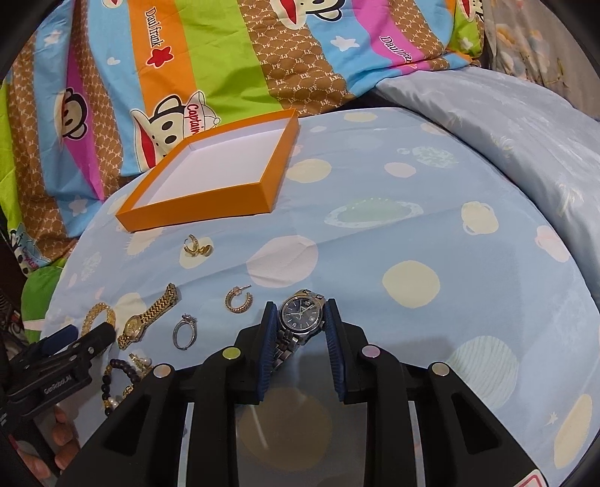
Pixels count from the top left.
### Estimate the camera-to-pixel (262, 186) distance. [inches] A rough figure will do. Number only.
7

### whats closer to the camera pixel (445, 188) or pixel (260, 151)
pixel (445, 188)

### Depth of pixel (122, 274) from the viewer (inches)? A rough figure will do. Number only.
8

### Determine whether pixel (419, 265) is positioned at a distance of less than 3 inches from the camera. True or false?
False.

